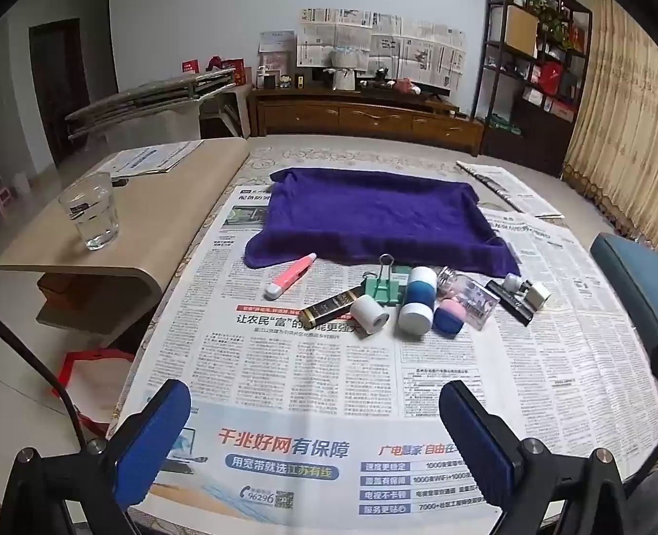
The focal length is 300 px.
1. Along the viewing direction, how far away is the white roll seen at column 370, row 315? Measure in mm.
About 291 millimeters.
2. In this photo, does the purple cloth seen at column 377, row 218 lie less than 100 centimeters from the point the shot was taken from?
yes
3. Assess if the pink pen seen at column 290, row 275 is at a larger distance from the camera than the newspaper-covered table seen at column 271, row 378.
yes
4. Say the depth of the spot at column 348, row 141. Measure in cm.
The spot at column 348, row 141 sits about 204.6 centimeters away.
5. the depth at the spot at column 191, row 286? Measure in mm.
Approximately 343 millimeters.
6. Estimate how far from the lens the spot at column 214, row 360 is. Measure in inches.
Somewhere near 10.6 inches.
